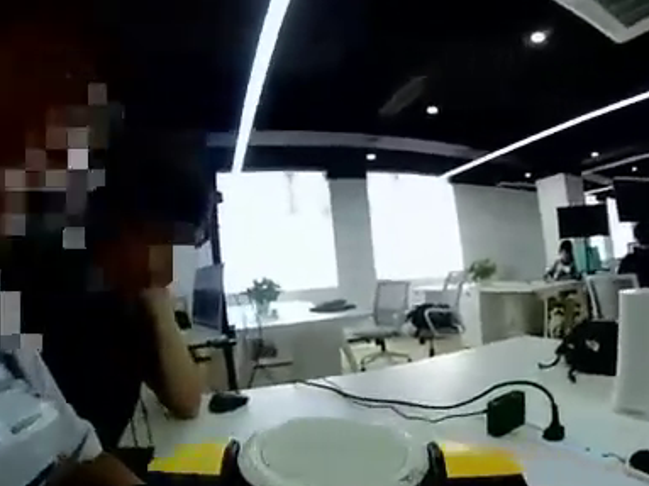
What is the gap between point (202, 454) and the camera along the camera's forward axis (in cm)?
8.2

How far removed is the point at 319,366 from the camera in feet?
9.56

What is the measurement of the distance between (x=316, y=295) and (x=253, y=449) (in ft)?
15.93

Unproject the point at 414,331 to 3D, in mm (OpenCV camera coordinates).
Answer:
(801, 772, 3036)

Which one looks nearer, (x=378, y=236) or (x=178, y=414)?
(x=178, y=414)

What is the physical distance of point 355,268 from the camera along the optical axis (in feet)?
17.06

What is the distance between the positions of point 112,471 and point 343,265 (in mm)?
4858

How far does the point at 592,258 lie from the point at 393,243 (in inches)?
117.24

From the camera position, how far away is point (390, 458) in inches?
3.32

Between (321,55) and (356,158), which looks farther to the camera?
(356,158)

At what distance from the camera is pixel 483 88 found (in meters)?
3.48

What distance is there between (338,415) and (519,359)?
57.4 cm

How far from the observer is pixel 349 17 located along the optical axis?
249.1 centimetres

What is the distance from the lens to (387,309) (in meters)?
3.72

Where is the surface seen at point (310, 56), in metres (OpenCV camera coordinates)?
(-0.130, -1.763, 3.037)

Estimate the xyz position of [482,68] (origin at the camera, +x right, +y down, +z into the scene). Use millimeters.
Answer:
(1572, -1828, 3084)

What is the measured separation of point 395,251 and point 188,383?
4.95 m

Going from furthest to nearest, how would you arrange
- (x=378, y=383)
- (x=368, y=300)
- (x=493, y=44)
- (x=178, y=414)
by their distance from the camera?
(x=368, y=300), (x=493, y=44), (x=378, y=383), (x=178, y=414)

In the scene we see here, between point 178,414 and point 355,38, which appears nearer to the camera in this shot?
point 178,414

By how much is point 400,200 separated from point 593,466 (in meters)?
5.50

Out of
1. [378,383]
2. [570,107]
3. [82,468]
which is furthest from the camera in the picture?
[570,107]

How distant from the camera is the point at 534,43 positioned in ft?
8.21

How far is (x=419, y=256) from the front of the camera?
5.49 m
